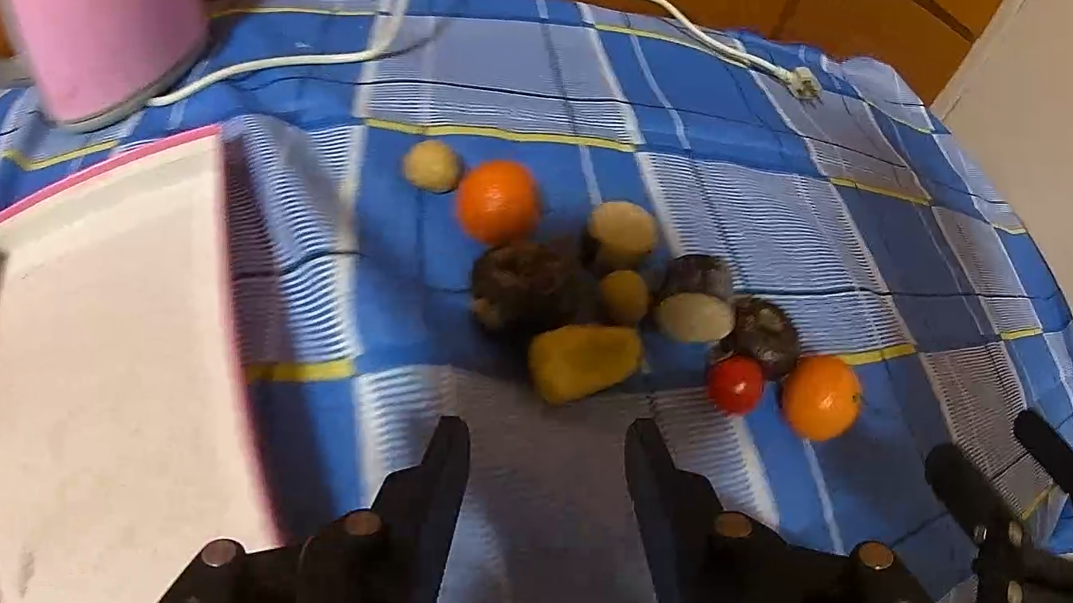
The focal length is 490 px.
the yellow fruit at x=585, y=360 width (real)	2.7 centimetres
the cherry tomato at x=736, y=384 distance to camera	19.6 centimetres
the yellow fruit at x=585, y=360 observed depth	17.6 centimetres
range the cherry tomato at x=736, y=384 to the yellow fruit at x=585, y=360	7.1 centimetres
